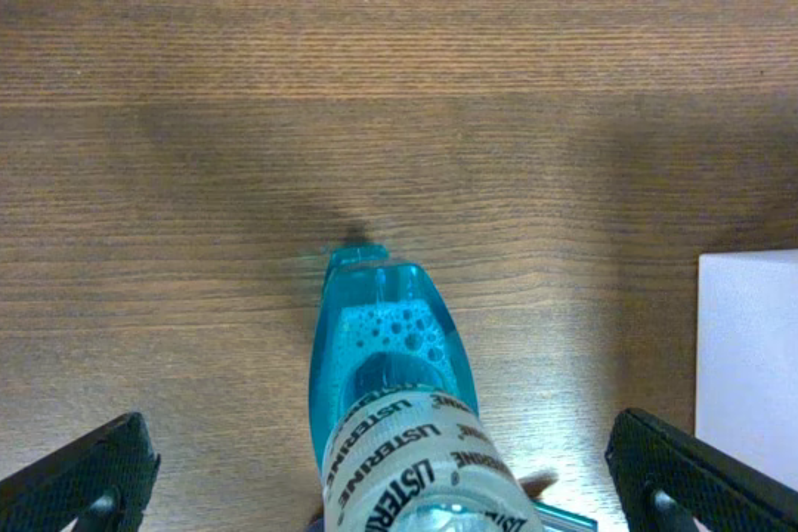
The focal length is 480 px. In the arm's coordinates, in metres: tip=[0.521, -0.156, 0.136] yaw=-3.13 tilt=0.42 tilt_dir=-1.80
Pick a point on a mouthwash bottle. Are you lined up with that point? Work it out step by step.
Mouthwash bottle: pixel (417, 475)
Where the gripper would land: (381, 436)
Offset right in the picture: about 0.002 m
Offset up in the picture: about 0.007 m (as if seen from straight overhead; perspective puts the point's pixel below the landing spot)
Picture right, in the arm's axes = (cos(yaw), sin(yaw)) = (cos(-3.13), sin(-3.13)) = (-1.000, -0.012)
Picture up, in the arm's axes = (-sin(yaw), cos(yaw)) = (0.012, -1.000)
Move = offset right * picture right + offset up * picture up = 0.002 * (-1.000, -0.012) + 0.007 * (0.012, -1.000) = (-0.002, -0.007) m
Target = tip + move = (0.521, -0.156) + (-0.002, -0.007) = (0.519, -0.163) m
Distance to move = sqrt((-0.002)^2 + (-0.007)^2) = 0.007 m
Lined up (within 0.02 m)? 0.007 < 0.02, so yes
